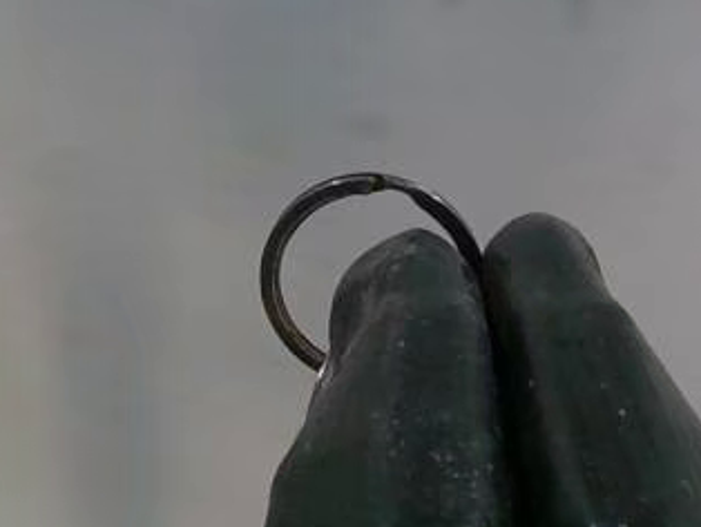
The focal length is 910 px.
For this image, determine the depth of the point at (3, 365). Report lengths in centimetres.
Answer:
Looks like 81.0 cm.
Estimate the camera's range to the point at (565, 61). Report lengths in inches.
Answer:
It's about 21.0 in away.
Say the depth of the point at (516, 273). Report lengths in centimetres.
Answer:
Looks like 8.4 cm.
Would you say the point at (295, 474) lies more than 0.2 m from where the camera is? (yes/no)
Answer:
no
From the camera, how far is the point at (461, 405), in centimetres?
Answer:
6.5 cm, roughly.
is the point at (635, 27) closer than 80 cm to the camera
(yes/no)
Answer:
yes
